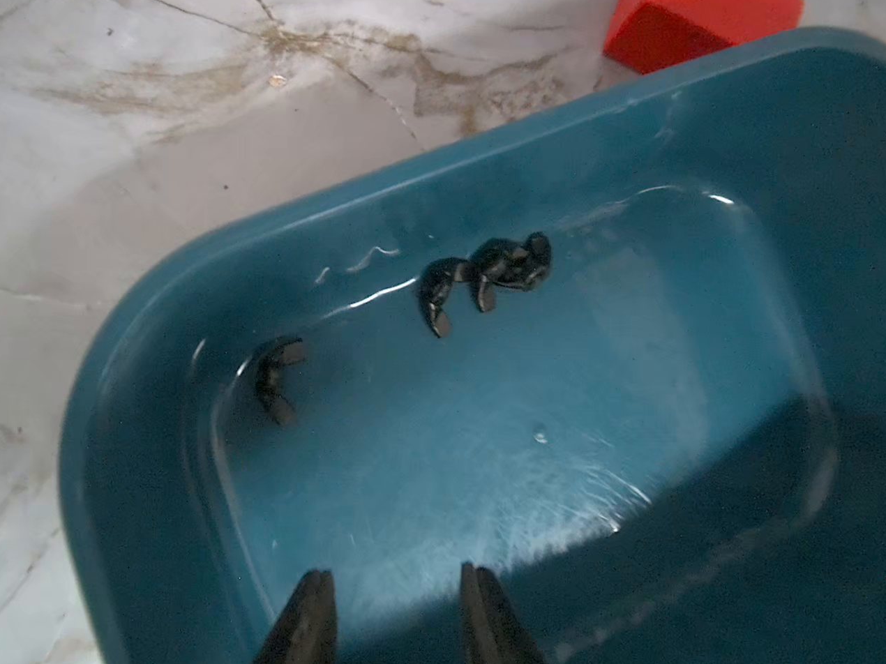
For the fingertips to be even with the red block, the arm must advance 12.8 centimetres.
In the gripper's frame, the red block sits relative to its pointing line, up or down, at 10.7 centimetres up.
With respect to the gripper tips, the lateral displacement of the red block is 10.2 centimetres to the right.
